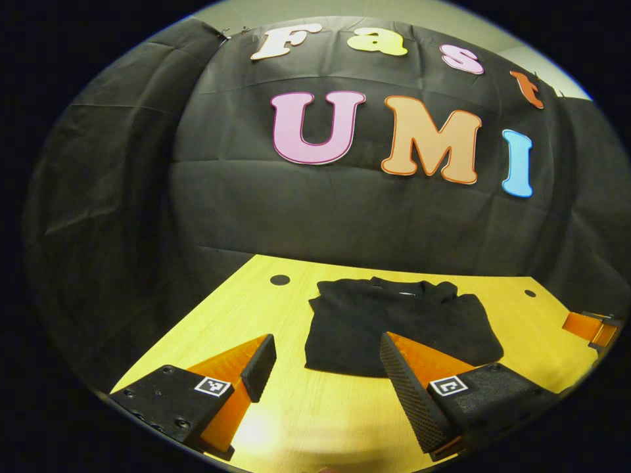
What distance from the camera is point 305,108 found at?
0.557 m

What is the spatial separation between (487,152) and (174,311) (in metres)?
1.309

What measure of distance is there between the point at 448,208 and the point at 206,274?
91.6 cm

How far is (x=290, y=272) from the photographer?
560 mm

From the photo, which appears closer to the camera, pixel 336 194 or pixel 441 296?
pixel 441 296

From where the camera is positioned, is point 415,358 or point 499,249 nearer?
point 415,358

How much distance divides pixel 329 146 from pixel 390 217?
0.311m

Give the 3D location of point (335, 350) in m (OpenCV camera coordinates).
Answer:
(0.028, 0.200, 0.277)

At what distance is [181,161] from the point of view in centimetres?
62.8

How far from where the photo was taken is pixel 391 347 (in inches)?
4.25

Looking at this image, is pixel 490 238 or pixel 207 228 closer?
pixel 490 238

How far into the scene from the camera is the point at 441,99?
44.4 cm

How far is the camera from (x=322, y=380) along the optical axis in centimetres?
22.7

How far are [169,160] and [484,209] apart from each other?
115.1 cm

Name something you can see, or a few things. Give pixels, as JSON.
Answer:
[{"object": "yellow wooden table", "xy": [305, 408]}, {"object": "black garment", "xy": [399, 325]}]

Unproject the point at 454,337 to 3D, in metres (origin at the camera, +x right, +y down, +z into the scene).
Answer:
(0.262, 0.222, 0.289)

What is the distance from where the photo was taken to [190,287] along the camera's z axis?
753 mm

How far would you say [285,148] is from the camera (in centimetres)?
60.2
